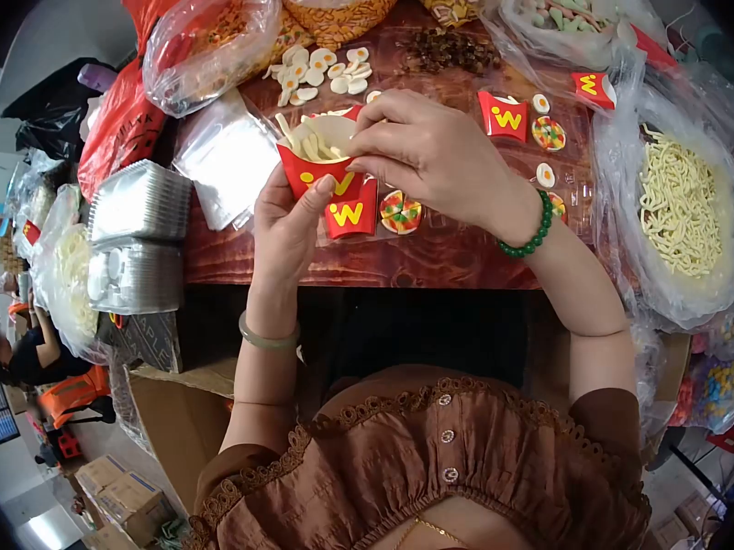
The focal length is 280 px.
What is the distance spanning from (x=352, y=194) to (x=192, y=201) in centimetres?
37.3

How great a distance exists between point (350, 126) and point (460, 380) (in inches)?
9.28

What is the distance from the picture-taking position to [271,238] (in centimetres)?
22.9

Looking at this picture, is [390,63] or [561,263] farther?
[390,63]

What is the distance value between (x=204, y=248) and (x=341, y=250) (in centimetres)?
26.3

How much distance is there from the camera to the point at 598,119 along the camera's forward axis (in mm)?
284

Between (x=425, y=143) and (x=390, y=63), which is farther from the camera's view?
(x=390, y=63)

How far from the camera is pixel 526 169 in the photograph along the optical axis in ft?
1.089

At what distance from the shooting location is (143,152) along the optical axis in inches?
16.48

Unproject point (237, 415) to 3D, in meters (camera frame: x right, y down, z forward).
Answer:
(-0.159, 0.171, 0.286)

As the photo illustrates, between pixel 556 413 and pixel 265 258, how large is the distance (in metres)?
0.276

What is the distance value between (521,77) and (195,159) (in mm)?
585

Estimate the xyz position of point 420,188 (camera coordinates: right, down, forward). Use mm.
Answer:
(37, -60, 185)

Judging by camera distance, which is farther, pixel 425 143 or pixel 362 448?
pixel 362 448

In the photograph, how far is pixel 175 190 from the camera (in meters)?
0.394

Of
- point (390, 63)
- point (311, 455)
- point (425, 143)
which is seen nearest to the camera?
point (425, 143)

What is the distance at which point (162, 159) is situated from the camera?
2.383ft

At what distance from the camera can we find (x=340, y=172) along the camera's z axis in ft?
0.723

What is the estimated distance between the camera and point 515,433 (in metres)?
0.182

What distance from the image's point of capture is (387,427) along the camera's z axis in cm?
20.4

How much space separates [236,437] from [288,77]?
0.529 m

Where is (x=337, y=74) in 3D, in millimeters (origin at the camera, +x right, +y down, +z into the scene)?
(-49, -329, 373)

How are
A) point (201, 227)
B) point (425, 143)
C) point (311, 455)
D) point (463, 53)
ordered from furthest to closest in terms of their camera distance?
point (201, 227) → point (463, 53) → point (311, 455) → point (425, 143)
